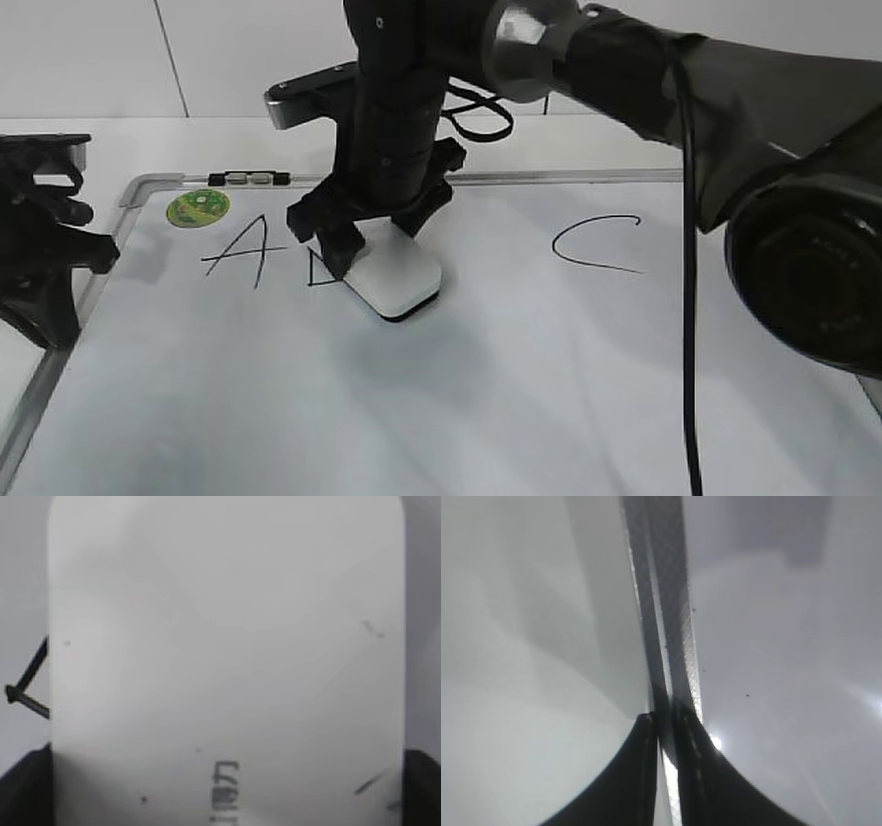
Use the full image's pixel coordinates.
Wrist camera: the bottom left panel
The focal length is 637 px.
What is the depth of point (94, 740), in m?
0.109
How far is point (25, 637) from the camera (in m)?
0.152
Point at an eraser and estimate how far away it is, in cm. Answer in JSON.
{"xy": [228, 656], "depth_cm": 10.7}
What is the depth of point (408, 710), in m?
0.143
